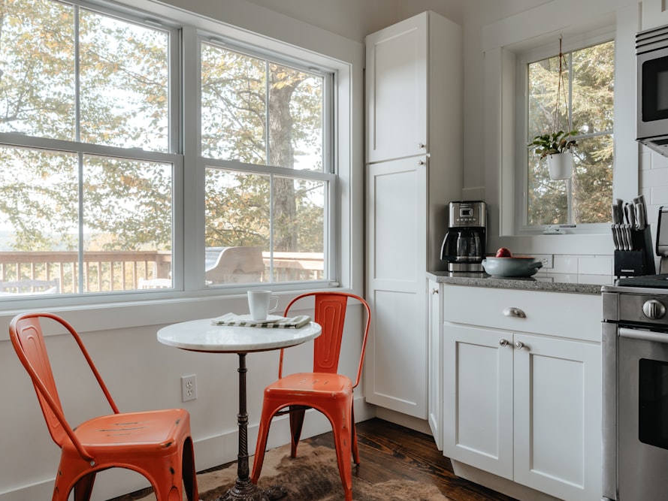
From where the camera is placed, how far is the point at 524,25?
8.79 feet

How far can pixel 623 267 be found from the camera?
2.00 m

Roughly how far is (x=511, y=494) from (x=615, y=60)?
81.9 inches

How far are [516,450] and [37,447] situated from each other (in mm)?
1927

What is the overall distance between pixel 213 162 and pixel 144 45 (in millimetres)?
631

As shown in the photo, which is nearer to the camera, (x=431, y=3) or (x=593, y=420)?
(x=593, y=420)

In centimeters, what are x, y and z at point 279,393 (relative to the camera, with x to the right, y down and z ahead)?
(-23, 60, 208)

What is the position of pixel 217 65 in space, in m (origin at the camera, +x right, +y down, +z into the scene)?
(-0.62, -0.99, 2.64)

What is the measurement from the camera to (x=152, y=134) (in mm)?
2413

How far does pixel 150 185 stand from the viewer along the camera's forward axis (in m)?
2.41

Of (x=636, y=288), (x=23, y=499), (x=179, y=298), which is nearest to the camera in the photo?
(x=636, y=288)

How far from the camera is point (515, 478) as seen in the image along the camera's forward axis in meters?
2.03

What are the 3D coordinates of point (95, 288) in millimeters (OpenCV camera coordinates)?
(-1080, 170, 2253)

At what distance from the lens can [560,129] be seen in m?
2.69

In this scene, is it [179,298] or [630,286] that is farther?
[179,298]

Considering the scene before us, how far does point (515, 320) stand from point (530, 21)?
1.69 metres

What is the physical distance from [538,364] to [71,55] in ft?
7.78

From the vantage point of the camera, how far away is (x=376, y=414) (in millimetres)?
3147

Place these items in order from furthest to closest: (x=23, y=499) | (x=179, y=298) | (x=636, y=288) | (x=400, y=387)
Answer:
1. (x=400, y=387)
2. (x=179, y=298)
3. (x=23, y=499)
4. (x=636, y=288)

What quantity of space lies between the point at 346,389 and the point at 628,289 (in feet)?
3.76

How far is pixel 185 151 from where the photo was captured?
8.10 feet

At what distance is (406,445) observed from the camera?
2.67 m

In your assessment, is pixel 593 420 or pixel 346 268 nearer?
pixel 593 420
